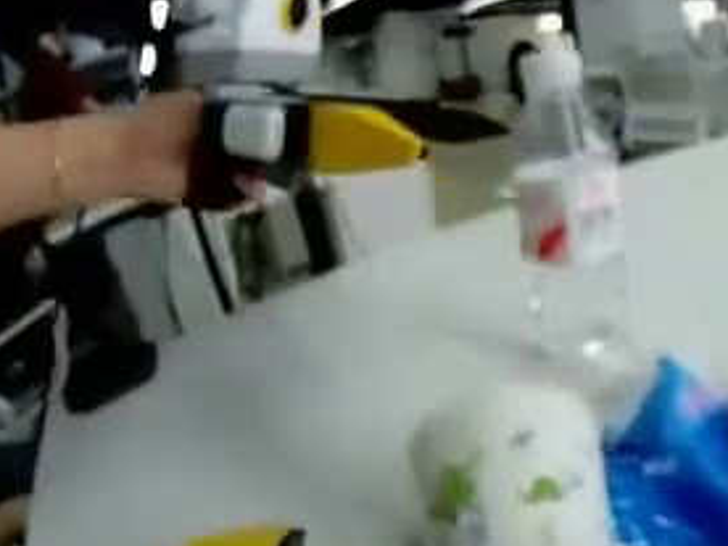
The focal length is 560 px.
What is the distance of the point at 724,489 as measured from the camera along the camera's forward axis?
14.9cm

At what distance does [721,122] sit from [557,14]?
282.3 centimetres

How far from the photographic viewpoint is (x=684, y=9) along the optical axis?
429.1 centimetres

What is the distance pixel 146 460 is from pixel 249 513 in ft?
0.371

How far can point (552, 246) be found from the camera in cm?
28.6

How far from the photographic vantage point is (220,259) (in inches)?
65.89

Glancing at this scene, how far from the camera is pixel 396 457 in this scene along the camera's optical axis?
276 millimetres

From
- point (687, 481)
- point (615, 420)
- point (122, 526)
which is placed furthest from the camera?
point (122, 526)

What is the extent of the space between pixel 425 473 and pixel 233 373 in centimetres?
27.5

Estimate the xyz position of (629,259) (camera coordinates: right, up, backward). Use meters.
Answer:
(0.218, 0.012, -0.426)

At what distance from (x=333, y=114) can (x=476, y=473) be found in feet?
0.454

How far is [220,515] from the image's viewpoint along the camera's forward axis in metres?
0.269

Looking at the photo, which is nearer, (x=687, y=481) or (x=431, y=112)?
(x=687, y=481)

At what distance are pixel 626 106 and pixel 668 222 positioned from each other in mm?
2550

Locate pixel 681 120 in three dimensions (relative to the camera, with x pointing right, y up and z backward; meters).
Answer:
(1.548, 0.804, -2.413)

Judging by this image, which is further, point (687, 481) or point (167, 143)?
point (167, 143)

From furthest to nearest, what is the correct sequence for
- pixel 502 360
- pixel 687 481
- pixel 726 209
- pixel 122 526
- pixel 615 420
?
pixel 726 209 → pixel 502 360 → pixel 122 526 → pixel 615 420 → pixel 687 481

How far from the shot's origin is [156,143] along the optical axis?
11.52 inches

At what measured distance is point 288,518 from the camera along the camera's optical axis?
254 mm

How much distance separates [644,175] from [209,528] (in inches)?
26.07

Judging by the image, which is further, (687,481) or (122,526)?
(122,526)

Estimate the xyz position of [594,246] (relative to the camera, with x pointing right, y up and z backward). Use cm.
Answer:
(12.1, 1.5, -27.7)

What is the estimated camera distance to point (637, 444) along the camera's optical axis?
20.8 centimetres
